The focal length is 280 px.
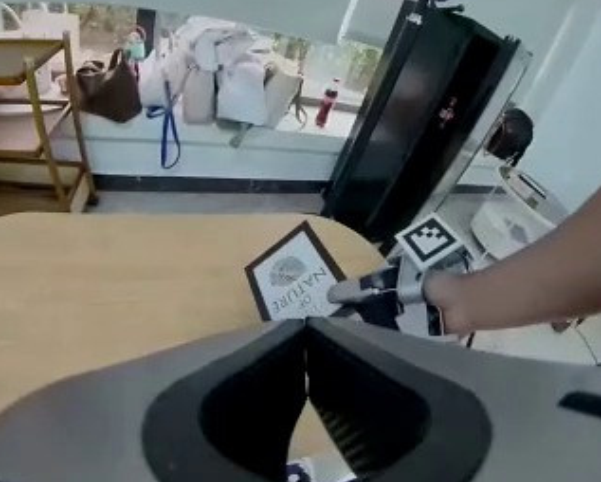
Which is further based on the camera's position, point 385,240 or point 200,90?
point 385,240

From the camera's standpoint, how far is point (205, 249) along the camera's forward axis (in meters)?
0.597

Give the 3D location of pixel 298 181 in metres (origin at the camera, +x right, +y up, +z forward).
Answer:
(-0.009, 0.300, 1.425)

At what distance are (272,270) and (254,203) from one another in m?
0.912

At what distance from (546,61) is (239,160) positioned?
7.730ft

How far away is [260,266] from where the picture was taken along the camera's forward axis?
512 millimetres

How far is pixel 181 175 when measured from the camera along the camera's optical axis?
1.179m

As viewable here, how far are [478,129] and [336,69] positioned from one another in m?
0.845

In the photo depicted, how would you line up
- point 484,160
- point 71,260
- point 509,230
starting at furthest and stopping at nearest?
point 484,160
point 509,230
point 71,260

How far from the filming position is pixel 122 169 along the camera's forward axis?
1.062 meters

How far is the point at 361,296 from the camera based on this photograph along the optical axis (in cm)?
38.3

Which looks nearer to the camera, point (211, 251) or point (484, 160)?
point (211, 251)

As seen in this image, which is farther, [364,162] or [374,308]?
[364,162]

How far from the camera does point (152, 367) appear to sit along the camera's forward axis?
0.078m

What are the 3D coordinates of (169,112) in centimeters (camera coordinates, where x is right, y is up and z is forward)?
(-50.4, 46.9, 95.4)

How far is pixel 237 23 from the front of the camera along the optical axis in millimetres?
901

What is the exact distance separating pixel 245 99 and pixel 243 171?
1.255ft

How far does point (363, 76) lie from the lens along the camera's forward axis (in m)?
1.397

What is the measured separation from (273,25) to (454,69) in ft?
2.390

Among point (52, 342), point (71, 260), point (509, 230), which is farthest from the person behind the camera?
point (509, 230)

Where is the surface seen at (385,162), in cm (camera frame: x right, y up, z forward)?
(33.0, 29.4, 104.4)

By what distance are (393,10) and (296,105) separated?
65.6 cm

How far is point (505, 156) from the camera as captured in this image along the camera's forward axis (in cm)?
177.3
